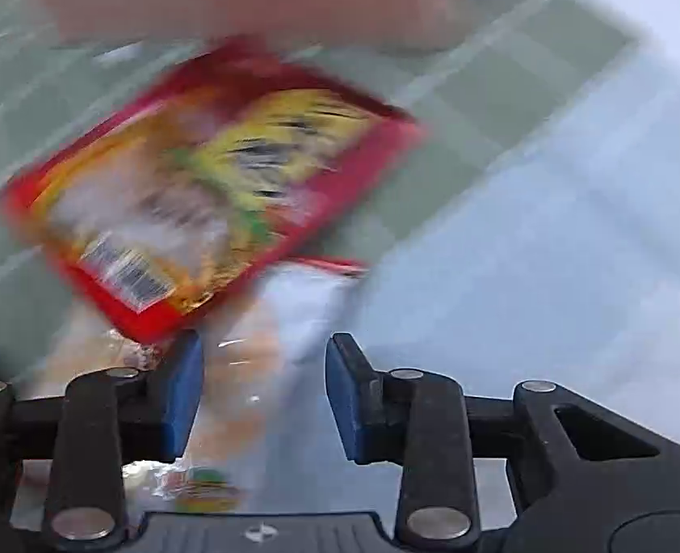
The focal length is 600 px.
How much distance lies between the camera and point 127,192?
7.79 inches

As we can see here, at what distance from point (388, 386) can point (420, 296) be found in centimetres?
8.3

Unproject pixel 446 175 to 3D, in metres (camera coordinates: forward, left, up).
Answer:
(0.200, -0.036, 0.033)

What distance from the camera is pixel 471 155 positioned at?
0.663 ft

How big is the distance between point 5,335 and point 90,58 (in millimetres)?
143

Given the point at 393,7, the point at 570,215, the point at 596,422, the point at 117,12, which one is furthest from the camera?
the point at 117,12

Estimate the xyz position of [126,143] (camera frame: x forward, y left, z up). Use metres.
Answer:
(0.208, 0.078, 0.048)

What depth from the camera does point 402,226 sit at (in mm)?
195

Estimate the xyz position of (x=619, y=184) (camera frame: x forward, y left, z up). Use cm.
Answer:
(18.8, -9.6, 2.8)

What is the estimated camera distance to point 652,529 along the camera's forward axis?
5.6 cm

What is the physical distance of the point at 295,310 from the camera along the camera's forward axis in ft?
0.598

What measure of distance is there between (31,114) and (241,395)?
177mm

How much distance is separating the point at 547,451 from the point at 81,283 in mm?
159

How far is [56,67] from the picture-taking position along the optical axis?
0.861ft

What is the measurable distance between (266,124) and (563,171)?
0.342 ft

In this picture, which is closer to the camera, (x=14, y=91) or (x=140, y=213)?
(x=140, y=213)

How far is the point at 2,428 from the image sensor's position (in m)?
0.076

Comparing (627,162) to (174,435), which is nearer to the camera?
(174,435)

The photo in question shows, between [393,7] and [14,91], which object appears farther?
[14,91]

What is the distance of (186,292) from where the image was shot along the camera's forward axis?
0.180 metres

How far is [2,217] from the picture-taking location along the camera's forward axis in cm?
22.5

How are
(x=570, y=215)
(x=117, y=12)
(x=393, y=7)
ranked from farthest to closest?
(x=117, y=12)
(x=393, y=7)
(x=570, y=215)

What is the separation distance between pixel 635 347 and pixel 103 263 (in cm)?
16.9
